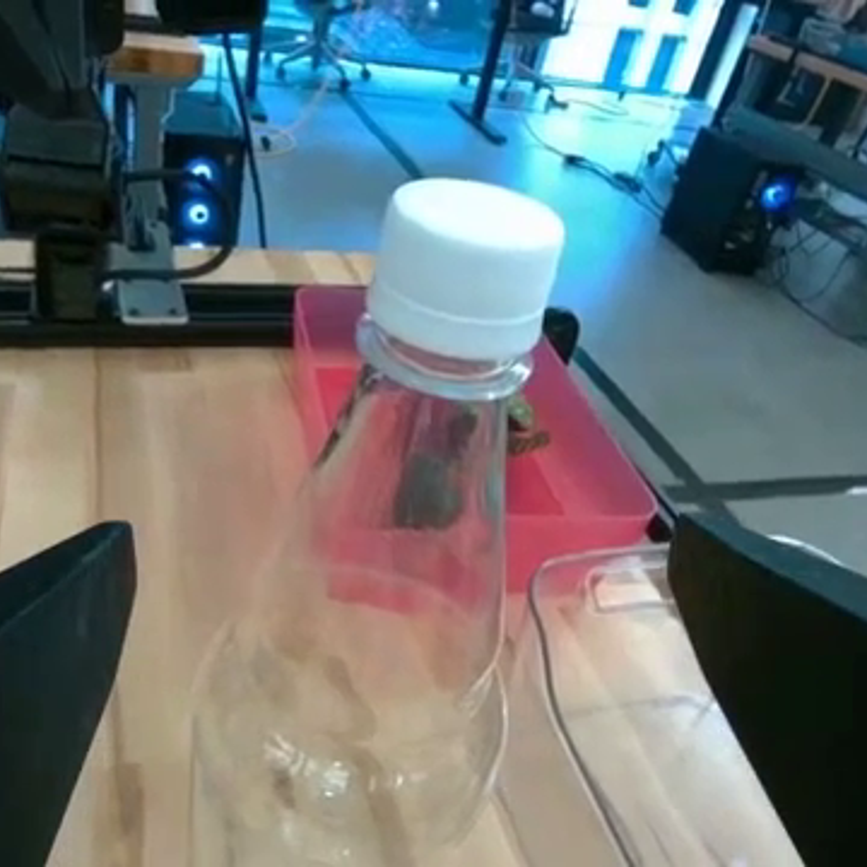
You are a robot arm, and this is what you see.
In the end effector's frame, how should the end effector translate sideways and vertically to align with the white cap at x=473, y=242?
right by 0.8cm, up by 4.0cm

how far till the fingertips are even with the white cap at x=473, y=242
around 2.5cm

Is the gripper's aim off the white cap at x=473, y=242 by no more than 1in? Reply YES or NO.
NO

